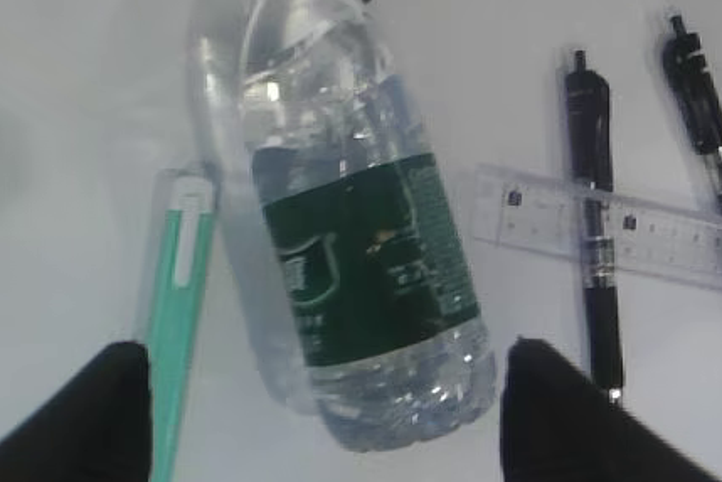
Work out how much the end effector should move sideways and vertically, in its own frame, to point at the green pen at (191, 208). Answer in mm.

left by 45 millimeters and down by 33 millimeters

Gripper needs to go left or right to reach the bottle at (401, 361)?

right

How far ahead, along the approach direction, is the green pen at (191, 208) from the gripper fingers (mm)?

158 millimeters

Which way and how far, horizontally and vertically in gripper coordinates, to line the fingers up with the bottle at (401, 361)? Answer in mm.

right by 23 millimeters and down by 64 millimeters

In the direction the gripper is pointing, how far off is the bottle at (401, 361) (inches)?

4.5 inches

